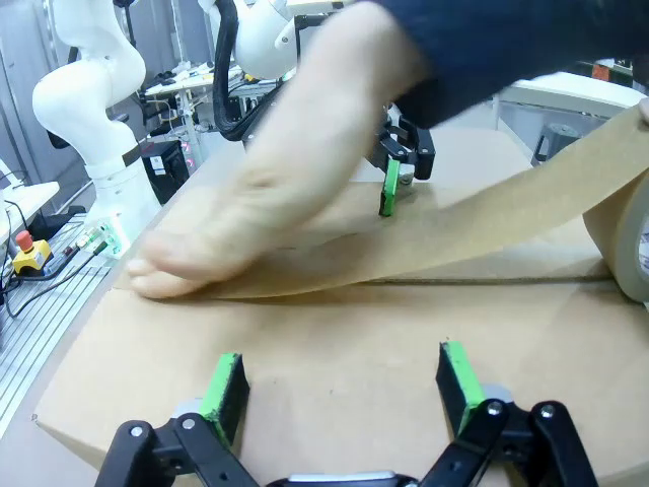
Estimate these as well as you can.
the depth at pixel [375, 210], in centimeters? Around 26.6 centimeters.
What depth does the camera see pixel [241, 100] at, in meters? 1.886 meters or so.
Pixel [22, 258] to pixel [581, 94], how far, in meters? It's about 1.779 meters.
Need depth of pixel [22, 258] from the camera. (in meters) Pixel [22, 258] sits about 0.626 meters away.
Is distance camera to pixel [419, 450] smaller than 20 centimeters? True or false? true
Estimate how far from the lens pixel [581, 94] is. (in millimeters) 1027 millimeters.
